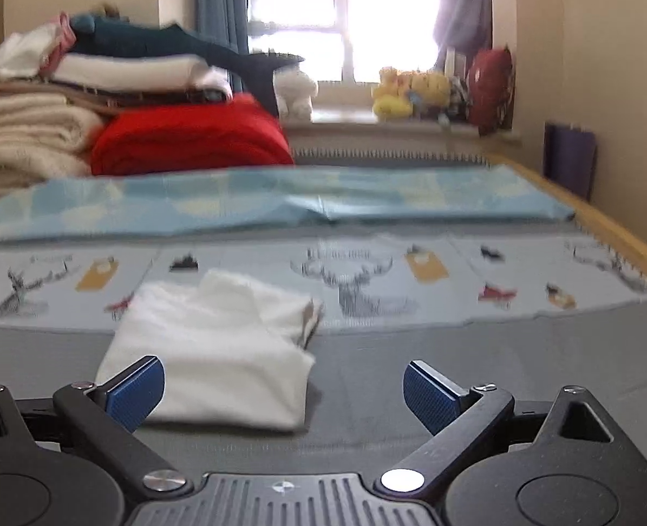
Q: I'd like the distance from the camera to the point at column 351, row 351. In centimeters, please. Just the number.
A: 53.5
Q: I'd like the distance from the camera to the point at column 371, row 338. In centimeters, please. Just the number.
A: 56.4
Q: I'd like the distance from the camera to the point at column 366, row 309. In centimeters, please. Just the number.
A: 63.0
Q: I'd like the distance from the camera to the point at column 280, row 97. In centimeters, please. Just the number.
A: 156.6
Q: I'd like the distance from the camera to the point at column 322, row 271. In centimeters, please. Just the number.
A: 73.9
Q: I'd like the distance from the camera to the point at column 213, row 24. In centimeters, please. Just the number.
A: 184.5
